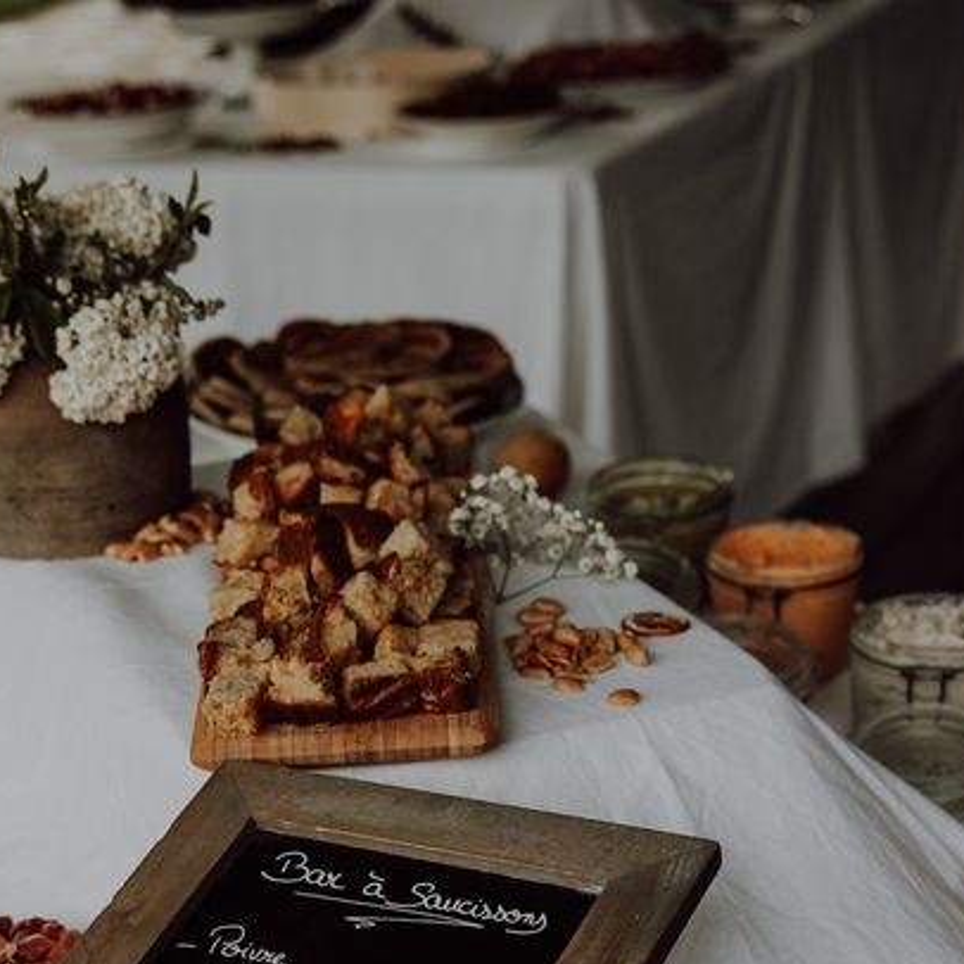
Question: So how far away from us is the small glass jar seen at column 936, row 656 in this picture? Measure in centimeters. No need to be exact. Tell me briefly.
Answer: 200 cm or so.

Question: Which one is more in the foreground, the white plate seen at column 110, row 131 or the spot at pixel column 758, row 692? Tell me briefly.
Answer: I'd say the spot at pixel column 758, row 692.

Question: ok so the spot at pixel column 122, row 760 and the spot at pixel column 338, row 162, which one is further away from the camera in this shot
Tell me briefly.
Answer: The spot at pixel column 338, row 162 is further.

